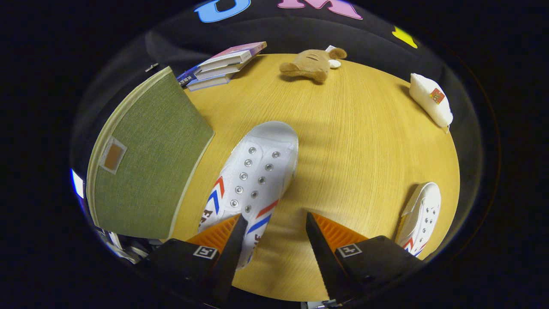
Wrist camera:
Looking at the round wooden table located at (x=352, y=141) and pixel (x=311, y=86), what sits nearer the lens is the round wooden table located at (x=352, y=141).
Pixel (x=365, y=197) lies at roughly 16 centimetres from the camera.
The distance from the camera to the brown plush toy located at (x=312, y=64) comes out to 26 centimetres.
